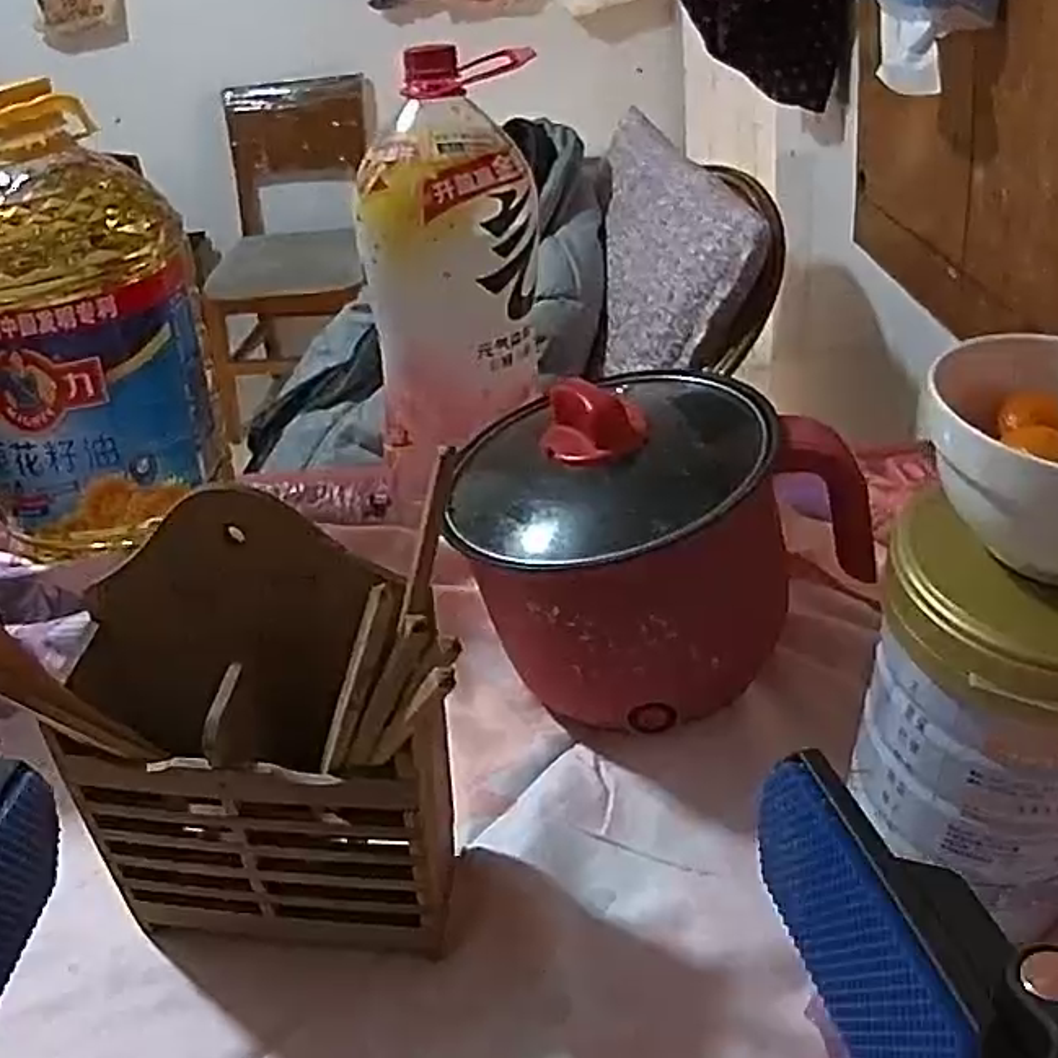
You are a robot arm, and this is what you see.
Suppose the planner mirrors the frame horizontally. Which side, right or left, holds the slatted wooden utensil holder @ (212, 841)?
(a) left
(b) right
(b) right
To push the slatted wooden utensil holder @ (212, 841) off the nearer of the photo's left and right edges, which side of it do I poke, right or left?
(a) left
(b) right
(b) right
